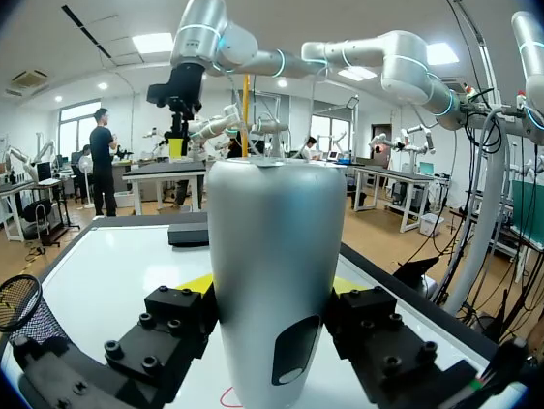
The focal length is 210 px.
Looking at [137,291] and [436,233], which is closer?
[137,291]

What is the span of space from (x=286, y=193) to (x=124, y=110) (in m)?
5.732

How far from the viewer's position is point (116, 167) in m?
2.953

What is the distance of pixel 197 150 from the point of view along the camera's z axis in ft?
8.052

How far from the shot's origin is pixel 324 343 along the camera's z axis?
0.180 m

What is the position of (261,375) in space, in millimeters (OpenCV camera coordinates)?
(-6, 92, 82)

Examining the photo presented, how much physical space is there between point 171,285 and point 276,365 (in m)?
0.239

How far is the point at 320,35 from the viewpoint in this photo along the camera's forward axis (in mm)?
2082

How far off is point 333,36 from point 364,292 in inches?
126.40

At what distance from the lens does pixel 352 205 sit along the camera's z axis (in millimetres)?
3576

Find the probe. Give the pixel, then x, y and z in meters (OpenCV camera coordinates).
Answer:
(274, 267), at (0.001, 0.023, 0.070)

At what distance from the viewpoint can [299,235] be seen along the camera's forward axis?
0.069m

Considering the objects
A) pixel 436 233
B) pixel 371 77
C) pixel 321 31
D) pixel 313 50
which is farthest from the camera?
pixel 371 77

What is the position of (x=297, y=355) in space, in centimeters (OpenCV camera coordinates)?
(1.3, 7.6, 8.2)

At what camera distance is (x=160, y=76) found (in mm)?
3119

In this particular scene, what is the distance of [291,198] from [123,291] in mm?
303

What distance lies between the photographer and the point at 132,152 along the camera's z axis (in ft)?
12.357

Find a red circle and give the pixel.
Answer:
(226, 398)

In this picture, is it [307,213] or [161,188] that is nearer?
[307,213]
